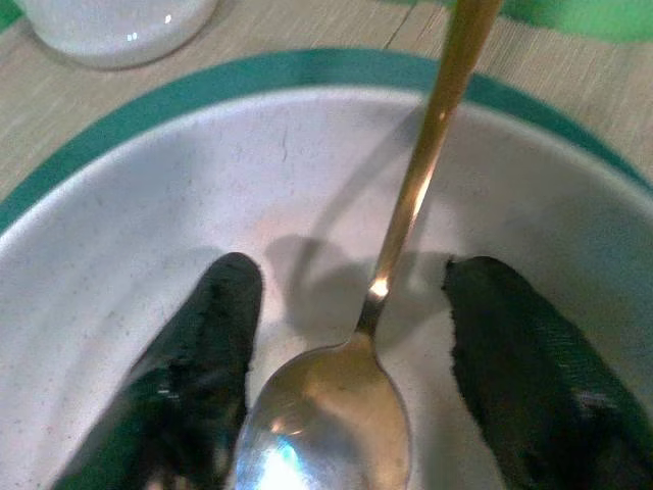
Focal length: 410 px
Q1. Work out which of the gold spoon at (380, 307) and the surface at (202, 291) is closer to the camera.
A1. the surface at (202, 291)

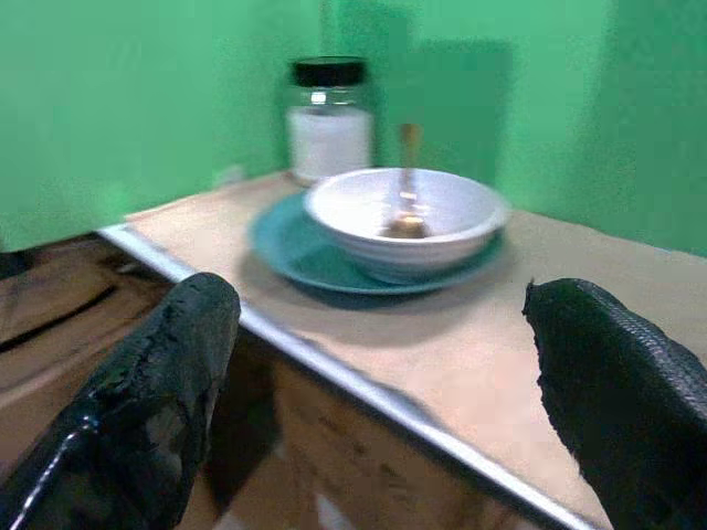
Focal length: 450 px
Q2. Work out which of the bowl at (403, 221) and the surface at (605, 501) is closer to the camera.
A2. the surface at (605, 501)

